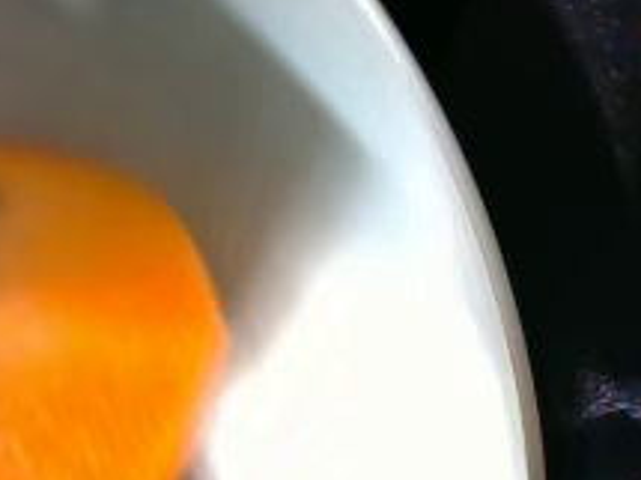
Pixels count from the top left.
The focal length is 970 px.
Distance (the surface at (x=606, y=141), the sponge located at (x=43, y=386)) - 7cm
the sponge located at (x=43, y=386) depth (from camera) - 11cm
estimated depth of the surface at (x=46, y=67) - 14cm
camera depth of the surface at (x=606, y=141) - 11cm
the surface at (x=484, y=398) ↔ the surface at (x=198, y=61) distance - 6cm
d(the surface at (x=46, y=67), the surface at (x=356, y=398)) - 6cm
